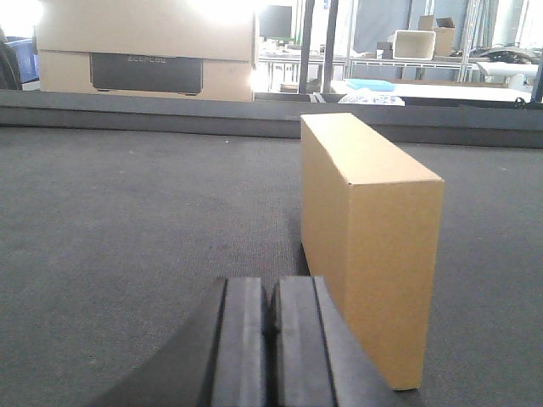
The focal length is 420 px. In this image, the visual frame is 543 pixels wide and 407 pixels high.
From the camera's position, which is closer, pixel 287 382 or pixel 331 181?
pixel 287 382

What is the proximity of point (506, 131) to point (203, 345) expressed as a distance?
1031 millimetres

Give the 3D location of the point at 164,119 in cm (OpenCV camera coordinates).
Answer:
(-21.6, -14.6, 93.1)

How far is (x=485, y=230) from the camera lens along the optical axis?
1.744 feet

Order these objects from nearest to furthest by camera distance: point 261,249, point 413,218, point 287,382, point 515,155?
1. point 287,382
2. point 413,218
3. point 261,249
4. point 515,155

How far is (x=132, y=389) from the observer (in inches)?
2.80

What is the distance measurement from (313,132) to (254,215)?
0.21m

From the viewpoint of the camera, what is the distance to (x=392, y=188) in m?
0.23

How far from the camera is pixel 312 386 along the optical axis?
74 millimetres

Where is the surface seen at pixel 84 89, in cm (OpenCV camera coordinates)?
(-39.1, -21.0, 93.3)

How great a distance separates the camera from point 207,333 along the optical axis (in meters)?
0.09

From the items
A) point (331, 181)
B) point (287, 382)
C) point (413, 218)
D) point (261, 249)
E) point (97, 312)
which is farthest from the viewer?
point (261, 249)

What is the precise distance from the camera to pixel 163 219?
52.6 cm

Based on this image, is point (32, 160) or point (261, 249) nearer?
point (261, 249)

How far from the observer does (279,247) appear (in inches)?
18.41

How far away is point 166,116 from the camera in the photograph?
0.93 m

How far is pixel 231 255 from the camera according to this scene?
1.467ft

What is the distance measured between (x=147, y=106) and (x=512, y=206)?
0.71 meters

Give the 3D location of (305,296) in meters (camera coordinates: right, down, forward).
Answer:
(0.010, 0.026, 0.099)

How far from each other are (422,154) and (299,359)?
2.781ft

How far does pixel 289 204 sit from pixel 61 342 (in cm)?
33.7

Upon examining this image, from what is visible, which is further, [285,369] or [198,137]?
[198,137]

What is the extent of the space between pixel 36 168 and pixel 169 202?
0.27 m
